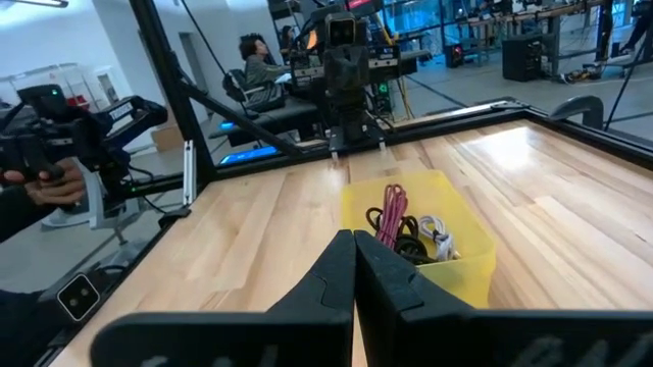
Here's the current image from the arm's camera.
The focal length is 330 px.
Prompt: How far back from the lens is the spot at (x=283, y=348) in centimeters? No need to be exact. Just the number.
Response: 4

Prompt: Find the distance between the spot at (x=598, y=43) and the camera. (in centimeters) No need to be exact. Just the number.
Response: 356

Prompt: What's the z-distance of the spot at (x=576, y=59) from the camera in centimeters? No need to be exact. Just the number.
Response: 392

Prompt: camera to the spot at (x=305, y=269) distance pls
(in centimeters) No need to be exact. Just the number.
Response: 40

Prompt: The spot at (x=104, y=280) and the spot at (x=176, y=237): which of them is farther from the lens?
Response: spot at (x=176, y=237)

